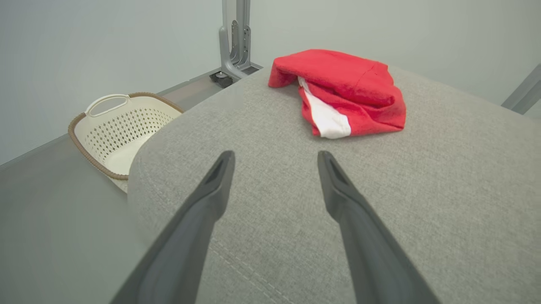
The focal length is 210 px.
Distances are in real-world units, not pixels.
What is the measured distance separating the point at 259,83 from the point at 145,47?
0.526m

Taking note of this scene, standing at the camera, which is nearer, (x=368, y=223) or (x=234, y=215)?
(x=368, y=223)

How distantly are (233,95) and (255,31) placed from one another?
755 millimetres

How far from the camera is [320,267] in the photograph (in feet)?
0.512

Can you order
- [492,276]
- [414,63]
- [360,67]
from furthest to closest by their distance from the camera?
[414,63]
[360,67]
[492,276]

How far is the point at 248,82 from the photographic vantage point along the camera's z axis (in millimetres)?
324

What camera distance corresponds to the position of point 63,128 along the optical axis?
561 mm

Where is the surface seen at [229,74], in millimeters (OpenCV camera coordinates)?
(-182, -322, 928)

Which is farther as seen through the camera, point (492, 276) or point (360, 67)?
point (360, 67)

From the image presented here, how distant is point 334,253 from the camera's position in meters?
0.161

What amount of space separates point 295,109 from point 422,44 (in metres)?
0.612

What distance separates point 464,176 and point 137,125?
0.779 metres

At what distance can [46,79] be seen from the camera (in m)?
0.479

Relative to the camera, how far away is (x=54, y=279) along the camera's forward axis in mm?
387

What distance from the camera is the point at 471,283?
14.5 centimetres

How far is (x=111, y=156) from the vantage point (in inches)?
24.70

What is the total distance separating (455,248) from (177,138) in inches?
11.29

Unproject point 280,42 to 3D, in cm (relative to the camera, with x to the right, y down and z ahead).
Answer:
(4.7, -44.5, 87.4)

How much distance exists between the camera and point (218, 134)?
0.237 m

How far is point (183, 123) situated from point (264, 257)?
0.187m

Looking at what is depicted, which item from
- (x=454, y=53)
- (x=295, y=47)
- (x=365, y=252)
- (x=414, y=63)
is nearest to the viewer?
(x=365, y=252)

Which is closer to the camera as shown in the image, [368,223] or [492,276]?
[368,223]

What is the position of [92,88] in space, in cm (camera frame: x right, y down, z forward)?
(-50.7, -16.4, 56.9)
